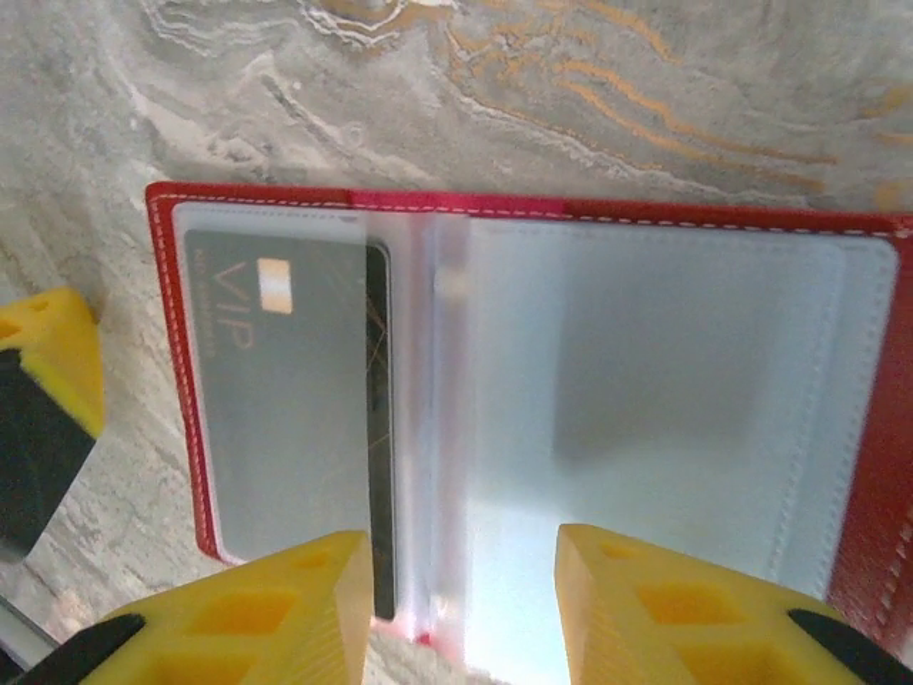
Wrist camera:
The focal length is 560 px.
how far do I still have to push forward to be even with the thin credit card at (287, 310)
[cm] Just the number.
4.3
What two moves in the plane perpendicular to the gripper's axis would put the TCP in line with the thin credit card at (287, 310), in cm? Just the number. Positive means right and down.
[-3.8, -2.7]
